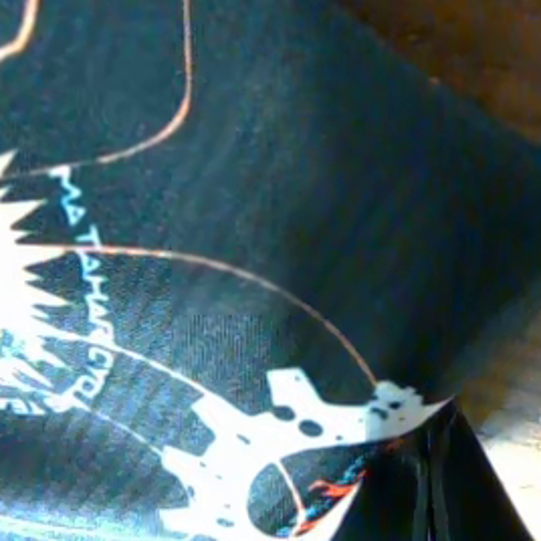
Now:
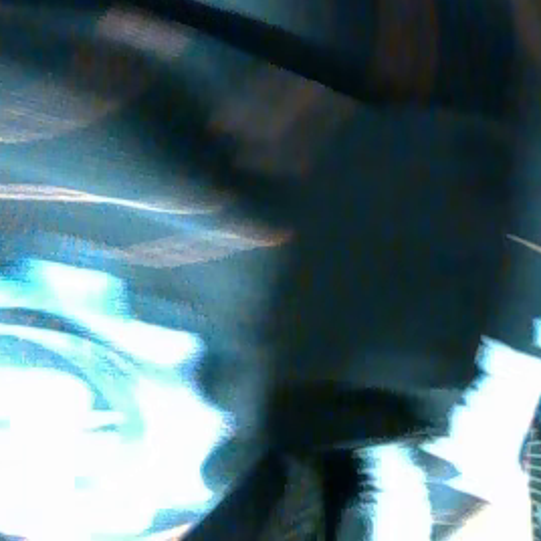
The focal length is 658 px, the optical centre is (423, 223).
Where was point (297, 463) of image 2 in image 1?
on the gripper
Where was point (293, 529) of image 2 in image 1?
on the gripper
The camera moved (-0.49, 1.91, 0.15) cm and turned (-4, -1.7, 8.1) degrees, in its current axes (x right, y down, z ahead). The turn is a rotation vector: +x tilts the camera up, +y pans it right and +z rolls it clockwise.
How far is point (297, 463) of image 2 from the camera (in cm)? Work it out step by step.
Match in image 1: it moves with the camera, so can't triangulate
Estimated depth ≈ 7.6 cm
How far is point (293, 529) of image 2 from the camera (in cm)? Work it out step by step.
Match in image 1: it moves with the camera, so can't triangulate
Estimated depth ≈ 7.2 cm
